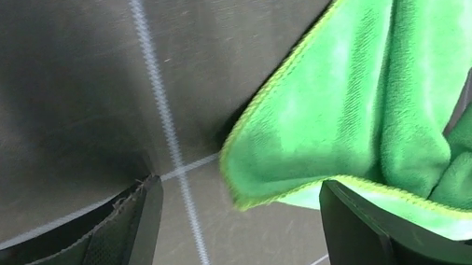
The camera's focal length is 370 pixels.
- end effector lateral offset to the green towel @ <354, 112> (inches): 2.3 to the right
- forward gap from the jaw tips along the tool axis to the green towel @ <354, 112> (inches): 2.0
